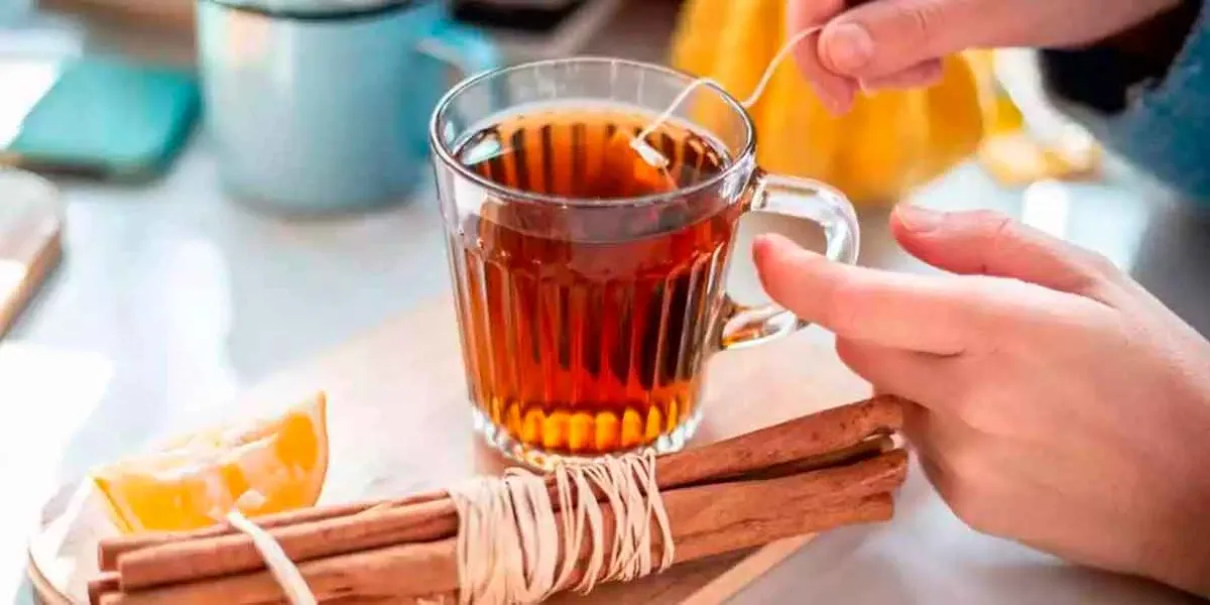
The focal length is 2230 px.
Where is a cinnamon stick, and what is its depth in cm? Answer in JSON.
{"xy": [440, 512], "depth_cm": 51.0}
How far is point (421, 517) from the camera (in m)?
0.509
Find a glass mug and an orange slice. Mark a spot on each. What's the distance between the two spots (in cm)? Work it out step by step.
Glass mug: at (600, 250), depth ≈ 53.2 cm
Orange slice: at (222, 473), depth ≈ 52.7 cm
Gap in the image plane ≈ 10.4 cm
Depth gap = 53.2 − 52.7 = 0.5 cm
Straight-line distance = √(gap in the image plane² + depth gap²) = √(10.4² + 0.5²) = 10.4 cm
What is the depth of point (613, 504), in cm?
51.7
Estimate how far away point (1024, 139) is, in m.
0.733
